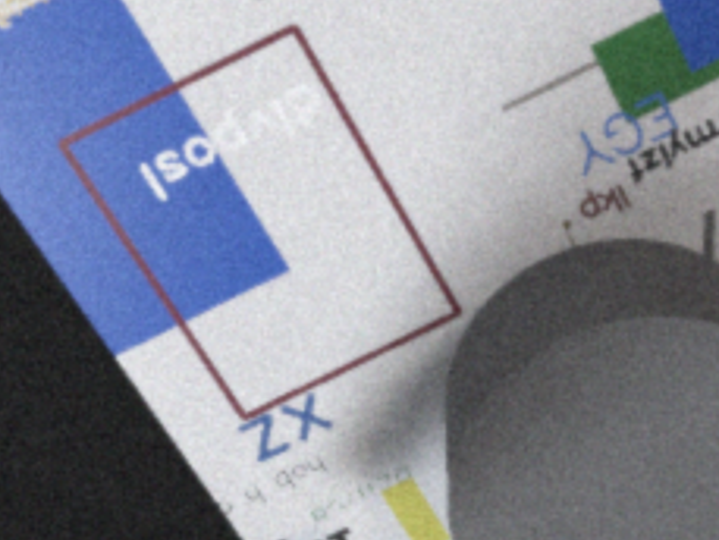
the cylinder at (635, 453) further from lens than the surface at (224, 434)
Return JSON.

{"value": false}

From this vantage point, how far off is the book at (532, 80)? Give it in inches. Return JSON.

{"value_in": 6.5}

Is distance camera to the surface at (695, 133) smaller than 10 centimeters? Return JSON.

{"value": false}

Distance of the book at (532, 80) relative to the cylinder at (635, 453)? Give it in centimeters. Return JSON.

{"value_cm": 4.9}

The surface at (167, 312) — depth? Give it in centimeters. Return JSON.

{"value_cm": 17.9}

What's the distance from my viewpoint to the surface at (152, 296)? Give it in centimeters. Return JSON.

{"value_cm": 17.8}

